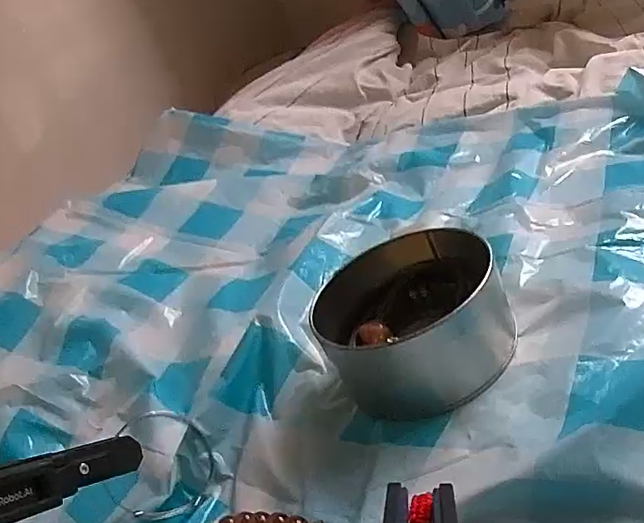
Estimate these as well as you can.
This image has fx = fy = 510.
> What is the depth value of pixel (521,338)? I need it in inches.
It's roughly 9.6 in from the lens.
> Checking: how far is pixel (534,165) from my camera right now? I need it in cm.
Depth: 41.4 cm.
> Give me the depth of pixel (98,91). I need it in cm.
Roughly 88.3 cm from the viewpoint.
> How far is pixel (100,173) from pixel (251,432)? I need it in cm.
75.9 cm or so.
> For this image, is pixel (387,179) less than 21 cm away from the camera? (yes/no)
no
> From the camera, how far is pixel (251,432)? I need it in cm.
Roughly 27.6 cm.
